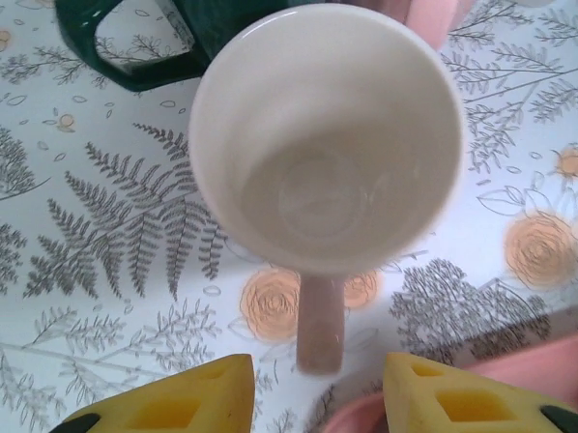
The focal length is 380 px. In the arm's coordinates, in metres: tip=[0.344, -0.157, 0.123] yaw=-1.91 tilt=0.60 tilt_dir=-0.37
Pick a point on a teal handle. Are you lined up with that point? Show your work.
Teal handle: pixel (80, 16)
Where the gripper would land, going straight down: (318, 355)
Offset right in the image ≈ -0.073 m
Offset up in the image ≈ 0.106 m
Image right, in the arm's axes = (cos(yaw), sin(yaw)) = (cos(-1.91), sin(-1.91)) = (-0.333, -0.943)
Image up, in the arm's axes = (-sin(yaw), cos(yaw)) = (0.943, -0.333)
Move = offset right × image right + offset up × image up = -0.073 × (-0.333, -0.943) + 0.106 × (0.943, -0.333) = (0.124, 0.034) m
Goal = tip + move = (0.344, -0.157) + (0.124, 0.034) = (0.468, -0.123) m
Length of the move = √(0.124² + 0.034²) = 0.129 m
Lined up (within 0.02 m)? 0.129 ≥ 0.02, so no
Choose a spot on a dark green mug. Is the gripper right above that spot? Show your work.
Dark green mug: pixel (205, 23)
Where the gripper would land, going straight down: (318, 355)
Offset right in the image ≈ -0.041 m
Offset up in the image ≈ 0.122 m
Image right, in the arm's axes = (cos(yaw), sin(yaw)) = (cos(-1.91), sin(-1.91)) = (-0.333, -0.943)
Image up, in the arm's axes = (-sin(yaw), cos(yaw)) = (0.943, -0.333)
Move = offset right × image right + offset up × image up = -0.041 × (-0.333, -0.943) + 0.122 × (0.943, -0.333) = (0.129, -0.002) m
Goal = tip + move = (0.344, -0.157) + (0.129, -0.002) = (0.473, -0.159) m
Length of the move = √(0.129² + (-0.002)²) = 0.129 m
Lined up (within 0.02 m)? 0.129 ≥ 0.02, so no
